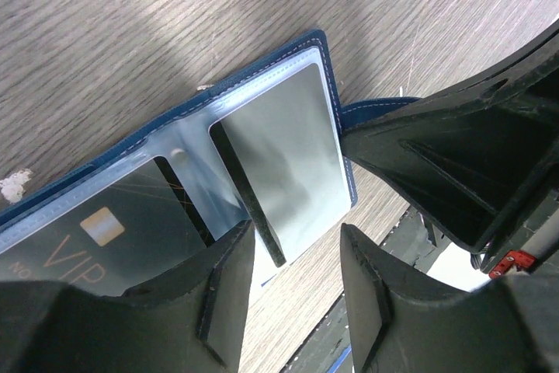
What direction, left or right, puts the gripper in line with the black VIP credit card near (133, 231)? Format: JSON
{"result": "left"}
